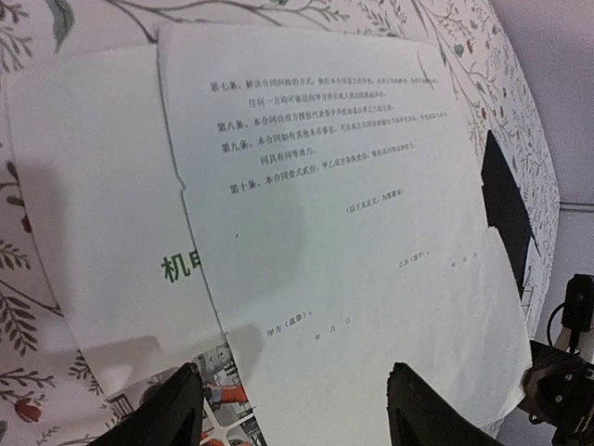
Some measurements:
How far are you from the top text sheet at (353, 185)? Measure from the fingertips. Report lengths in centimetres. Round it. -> 11cm
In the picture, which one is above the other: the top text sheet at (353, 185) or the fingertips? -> the top text sheet at (353, 185)
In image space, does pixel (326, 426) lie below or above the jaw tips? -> below
